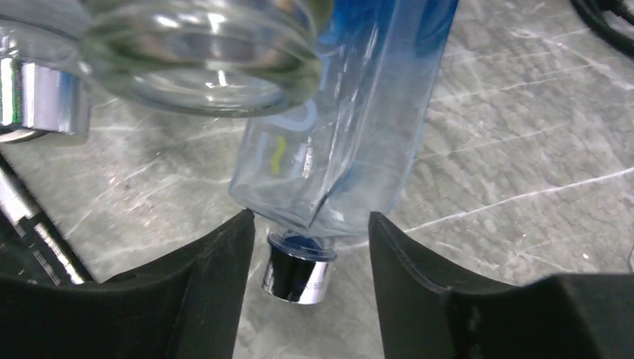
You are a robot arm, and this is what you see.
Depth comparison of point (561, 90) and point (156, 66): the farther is point (561, 90).
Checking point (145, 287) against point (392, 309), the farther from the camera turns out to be point (392, 309).
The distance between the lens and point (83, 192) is 18 centimeters.
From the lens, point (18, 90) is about 10 centimeters away.
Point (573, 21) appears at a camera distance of 23 centimeters.
